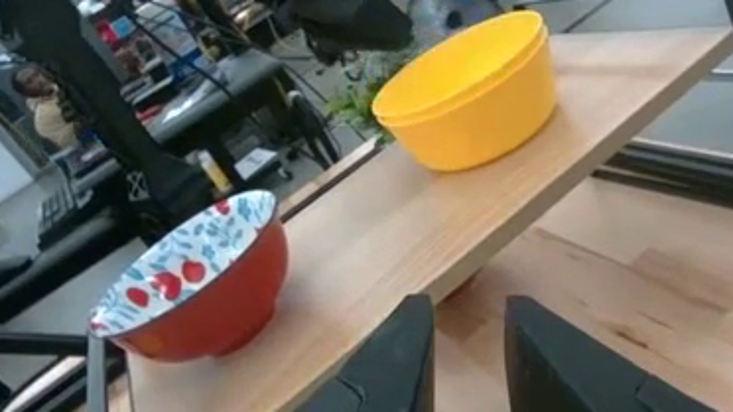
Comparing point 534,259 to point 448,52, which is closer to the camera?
point 448,52

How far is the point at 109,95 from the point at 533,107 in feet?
1.663

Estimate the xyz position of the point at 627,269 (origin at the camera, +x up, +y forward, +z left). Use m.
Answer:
(-0.047, 0.468, -0.196)

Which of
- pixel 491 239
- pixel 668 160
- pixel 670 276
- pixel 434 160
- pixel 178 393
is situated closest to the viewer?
pixel 491 239

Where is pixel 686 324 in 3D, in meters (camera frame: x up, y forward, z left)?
(-0.076, 0.397, -0.206)

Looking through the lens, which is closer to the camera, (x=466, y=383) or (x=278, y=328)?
(x=278, y=328)

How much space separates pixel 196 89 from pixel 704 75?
1181 millimetres

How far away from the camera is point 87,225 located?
125.9 centimetres

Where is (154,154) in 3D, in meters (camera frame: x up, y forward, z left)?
(0.058, 0.744, 0.240)

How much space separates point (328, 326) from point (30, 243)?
1.159 metres

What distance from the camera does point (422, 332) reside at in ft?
0.293

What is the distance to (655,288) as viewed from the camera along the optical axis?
1.432 feet

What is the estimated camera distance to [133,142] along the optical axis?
72.6 cm

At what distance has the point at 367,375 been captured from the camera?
7.5 centimetres

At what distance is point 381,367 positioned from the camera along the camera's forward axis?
0.254 ft

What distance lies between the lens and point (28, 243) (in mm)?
1303

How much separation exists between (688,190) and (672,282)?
10.9 cm

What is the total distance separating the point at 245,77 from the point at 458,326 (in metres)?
0.912

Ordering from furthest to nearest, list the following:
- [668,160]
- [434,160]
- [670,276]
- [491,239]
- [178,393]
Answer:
[668,160]
[670,276]
[434,160]
[178,393]
[491,239]

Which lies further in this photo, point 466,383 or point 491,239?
point 466,383

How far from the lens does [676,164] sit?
0.516 m

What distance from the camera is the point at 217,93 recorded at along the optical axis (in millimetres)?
1273

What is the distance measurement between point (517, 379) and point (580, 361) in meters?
0.019
